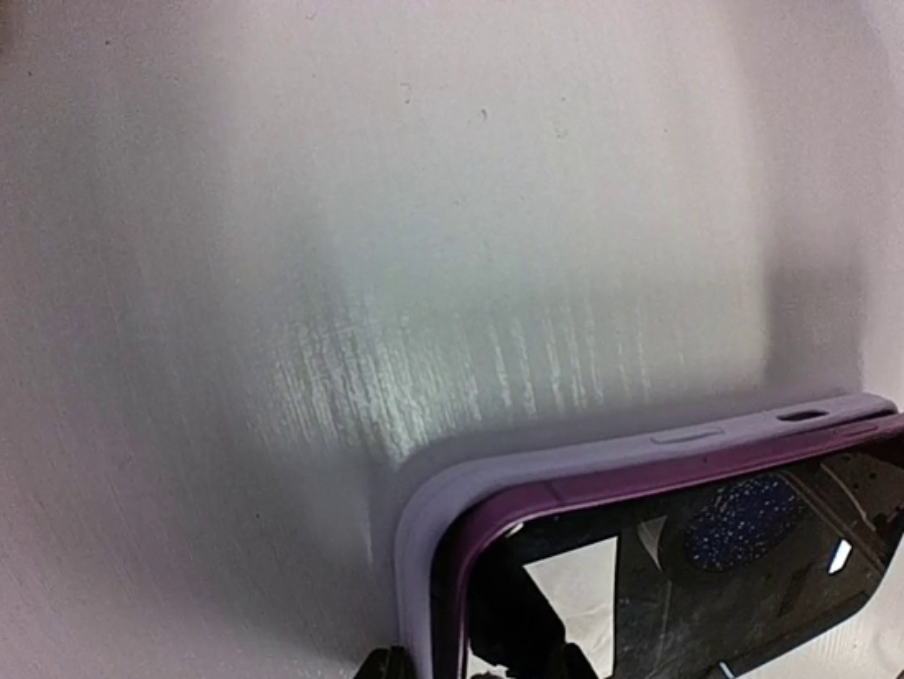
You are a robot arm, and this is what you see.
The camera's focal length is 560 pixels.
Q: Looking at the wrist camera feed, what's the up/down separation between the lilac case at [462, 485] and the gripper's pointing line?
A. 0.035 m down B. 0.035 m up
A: B. 0.035 m up
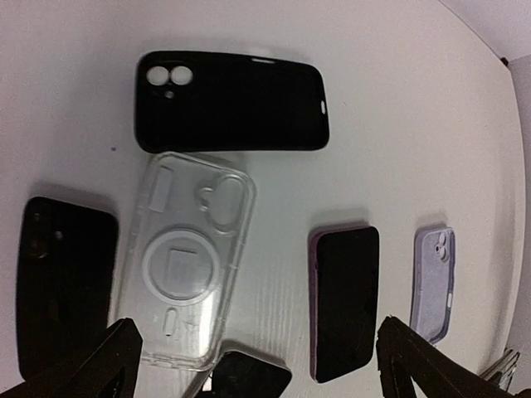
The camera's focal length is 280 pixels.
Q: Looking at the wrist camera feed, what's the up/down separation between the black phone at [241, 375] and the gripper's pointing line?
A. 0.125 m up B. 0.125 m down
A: B. 0.125 m down
